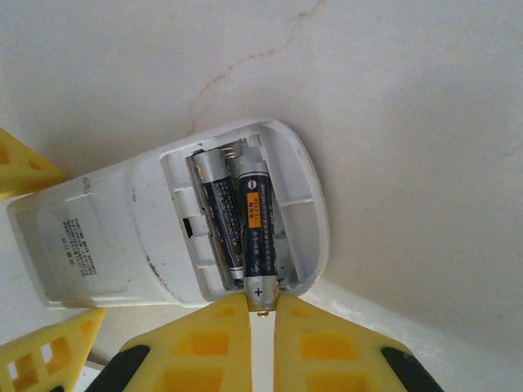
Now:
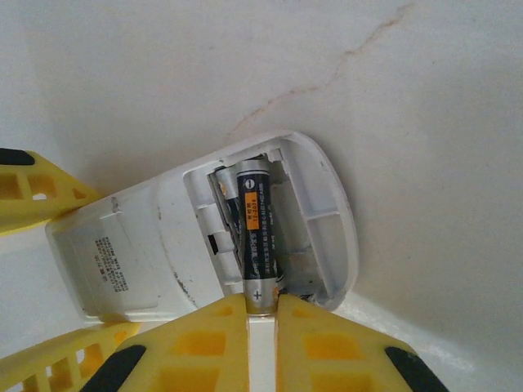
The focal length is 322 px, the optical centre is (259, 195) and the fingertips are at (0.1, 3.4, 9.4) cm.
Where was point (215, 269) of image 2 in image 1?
[189, 253]
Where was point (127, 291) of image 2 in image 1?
[95, 276]
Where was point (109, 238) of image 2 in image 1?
[79, 219]
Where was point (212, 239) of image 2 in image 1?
[187, 223]
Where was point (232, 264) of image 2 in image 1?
[206, 247]
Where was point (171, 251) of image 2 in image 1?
[144, 235]
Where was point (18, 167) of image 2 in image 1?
out of view
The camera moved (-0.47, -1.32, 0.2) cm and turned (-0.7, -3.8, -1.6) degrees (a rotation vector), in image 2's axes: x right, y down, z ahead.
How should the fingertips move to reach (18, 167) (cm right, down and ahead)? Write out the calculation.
Same point in image 1: out of view, so can't triangulate
Estimated depth: about 12.1 cm
Right of the camera: about -9.2 cm
Down from the camera: about -1.1 cm
From the fingertips = (right, down, depth) - fingertips = (-9.2, -1.1, 12.1) - (0.1, 3.4, 9.4) = (-9.3, -4.5, 2.7) cm
Would the fingertips close on that exact spot? no
